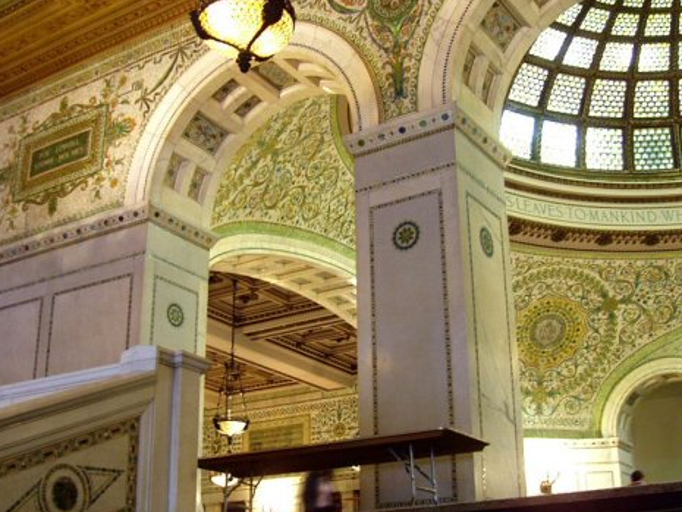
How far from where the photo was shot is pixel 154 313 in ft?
30.8

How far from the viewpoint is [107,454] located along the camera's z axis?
5.11m

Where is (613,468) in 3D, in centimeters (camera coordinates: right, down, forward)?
(388, 303, 1481)

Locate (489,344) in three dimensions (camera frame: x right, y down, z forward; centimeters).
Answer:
(107, 64, 750)

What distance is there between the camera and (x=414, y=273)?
25.1ft

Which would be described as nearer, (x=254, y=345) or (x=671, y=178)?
(x=671, y=178)

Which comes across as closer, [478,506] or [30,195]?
[478,506]

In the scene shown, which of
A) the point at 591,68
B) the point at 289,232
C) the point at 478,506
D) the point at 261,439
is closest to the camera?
the point at 478,506

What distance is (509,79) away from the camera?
28.5ft

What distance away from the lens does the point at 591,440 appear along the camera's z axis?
15.0m

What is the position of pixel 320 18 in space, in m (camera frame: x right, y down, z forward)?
(-0.18, -2.06, 8.93)

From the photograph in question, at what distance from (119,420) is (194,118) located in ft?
17.0

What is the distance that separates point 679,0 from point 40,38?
9.72 metres

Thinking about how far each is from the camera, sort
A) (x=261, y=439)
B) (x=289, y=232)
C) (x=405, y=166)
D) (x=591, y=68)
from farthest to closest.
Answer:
(x=261, y=439)
(x=591, y=68)
(x=289, y=232)
(x=405, y=166)

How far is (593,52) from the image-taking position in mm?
15952

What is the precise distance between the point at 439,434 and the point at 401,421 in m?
1.00

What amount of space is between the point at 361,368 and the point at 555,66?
963 centimetres

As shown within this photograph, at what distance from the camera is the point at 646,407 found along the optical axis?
62.7 ft

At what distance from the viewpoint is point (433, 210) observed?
25.4 feet

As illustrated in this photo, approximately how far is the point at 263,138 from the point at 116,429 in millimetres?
7722

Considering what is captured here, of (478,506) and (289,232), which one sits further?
(289,232)

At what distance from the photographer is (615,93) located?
53.2 feet

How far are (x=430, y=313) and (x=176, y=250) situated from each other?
3.28 m
